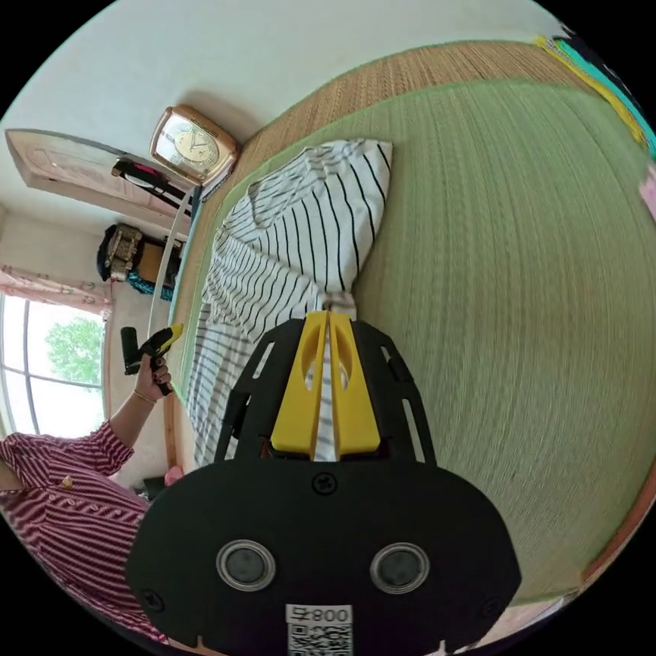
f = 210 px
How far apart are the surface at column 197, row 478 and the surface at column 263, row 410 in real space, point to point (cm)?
approx. 3.1 centimeters
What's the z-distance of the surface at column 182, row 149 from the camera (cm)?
approx. 52.0 centimeters
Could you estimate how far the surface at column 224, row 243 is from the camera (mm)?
approx. 469 millimeters
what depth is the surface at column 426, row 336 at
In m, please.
approx. 0.175 meters
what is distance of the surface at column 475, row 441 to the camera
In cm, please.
approx. 13.6 centimeters
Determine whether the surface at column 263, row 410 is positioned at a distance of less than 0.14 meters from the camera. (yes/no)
yes
